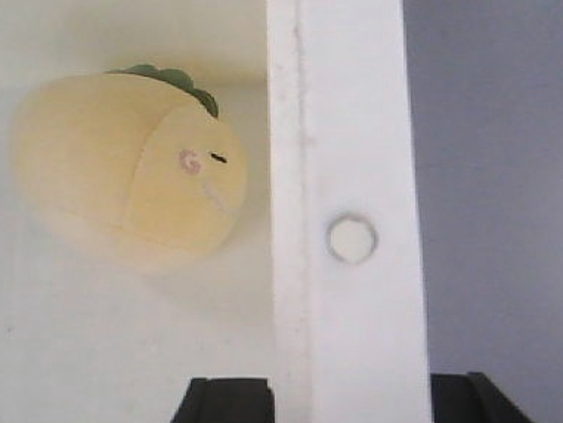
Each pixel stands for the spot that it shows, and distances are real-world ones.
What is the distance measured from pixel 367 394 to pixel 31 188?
0.781 feet

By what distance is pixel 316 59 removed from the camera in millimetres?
97

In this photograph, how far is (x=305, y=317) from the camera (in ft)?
0.289

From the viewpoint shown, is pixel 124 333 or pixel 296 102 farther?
pixel 124 333

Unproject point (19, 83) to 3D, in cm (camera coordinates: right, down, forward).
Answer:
(-11.8, -5.8, 34.4)

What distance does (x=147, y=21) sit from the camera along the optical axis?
28.1cm

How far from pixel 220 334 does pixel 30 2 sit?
14.5 centimetres

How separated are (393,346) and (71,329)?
0.240 m

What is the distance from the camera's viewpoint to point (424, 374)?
86mm

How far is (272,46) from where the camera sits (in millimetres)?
103

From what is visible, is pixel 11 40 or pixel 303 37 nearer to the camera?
pixel 303 37

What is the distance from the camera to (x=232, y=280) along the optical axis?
11.51 inches

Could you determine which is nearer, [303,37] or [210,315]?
[303,37]

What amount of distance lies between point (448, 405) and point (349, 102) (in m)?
0.044

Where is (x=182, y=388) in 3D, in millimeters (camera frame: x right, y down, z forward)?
(-40, 71, 297)

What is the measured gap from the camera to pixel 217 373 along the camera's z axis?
1.008ft

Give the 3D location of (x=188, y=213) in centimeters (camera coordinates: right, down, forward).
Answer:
(-3.7, 0.1, 29.6)

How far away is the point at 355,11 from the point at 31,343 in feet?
0.845

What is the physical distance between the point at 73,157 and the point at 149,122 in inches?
1.28

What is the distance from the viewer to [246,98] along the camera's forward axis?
0.305m

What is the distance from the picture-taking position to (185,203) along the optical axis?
0.293 meters
